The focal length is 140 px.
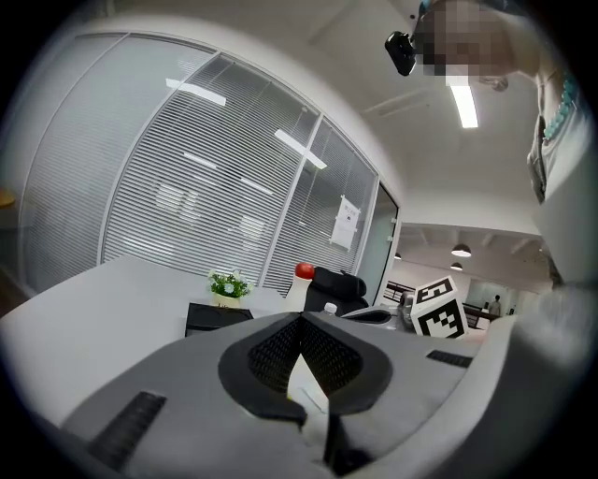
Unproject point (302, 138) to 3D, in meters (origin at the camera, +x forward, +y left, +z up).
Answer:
(1.070, -0.014, 0.881)

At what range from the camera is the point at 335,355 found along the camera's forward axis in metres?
0.06

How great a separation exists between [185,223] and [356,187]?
1646mm

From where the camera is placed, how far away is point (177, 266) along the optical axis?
698 mm

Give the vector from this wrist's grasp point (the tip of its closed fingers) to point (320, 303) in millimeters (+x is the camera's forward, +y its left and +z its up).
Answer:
(725, -113, -344)

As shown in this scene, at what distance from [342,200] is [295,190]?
22.02 inches

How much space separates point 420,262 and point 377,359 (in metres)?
5.09

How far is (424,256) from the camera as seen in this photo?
3472 mm

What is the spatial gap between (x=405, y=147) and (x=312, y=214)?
2.58m

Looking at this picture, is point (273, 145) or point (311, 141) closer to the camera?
point (273, 145)

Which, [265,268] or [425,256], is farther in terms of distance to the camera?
[425,256]

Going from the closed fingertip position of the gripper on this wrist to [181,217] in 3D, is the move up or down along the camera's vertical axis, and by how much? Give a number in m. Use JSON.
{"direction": "up", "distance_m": 0.191}

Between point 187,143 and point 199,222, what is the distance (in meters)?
0.52

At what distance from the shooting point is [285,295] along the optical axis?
3.731 feet

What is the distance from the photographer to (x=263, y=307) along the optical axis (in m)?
0.69

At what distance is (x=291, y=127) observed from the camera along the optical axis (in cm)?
100.1

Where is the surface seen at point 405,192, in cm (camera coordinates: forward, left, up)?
(224.3, -198.0, 91.3)

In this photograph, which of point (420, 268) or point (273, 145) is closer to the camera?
point (273, 145)

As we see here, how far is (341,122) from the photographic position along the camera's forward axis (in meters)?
1.26

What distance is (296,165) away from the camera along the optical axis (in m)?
1.07

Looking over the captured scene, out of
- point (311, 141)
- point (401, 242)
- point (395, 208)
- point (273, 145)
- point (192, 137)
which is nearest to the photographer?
point (192, 137)

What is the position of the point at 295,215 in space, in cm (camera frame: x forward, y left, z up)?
(112.1, 4.0, 19.9)

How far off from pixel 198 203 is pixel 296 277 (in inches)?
29.16

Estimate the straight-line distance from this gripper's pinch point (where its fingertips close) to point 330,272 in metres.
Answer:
0.91

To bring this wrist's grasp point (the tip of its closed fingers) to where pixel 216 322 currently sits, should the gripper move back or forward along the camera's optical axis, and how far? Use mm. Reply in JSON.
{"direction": "forward", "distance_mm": 219}

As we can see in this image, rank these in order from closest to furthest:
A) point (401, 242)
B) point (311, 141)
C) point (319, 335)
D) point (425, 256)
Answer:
point (319, 335) < point (311, 141) < point (425, 256) < point (401, 242)

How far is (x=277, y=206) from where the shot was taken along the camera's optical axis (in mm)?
1023
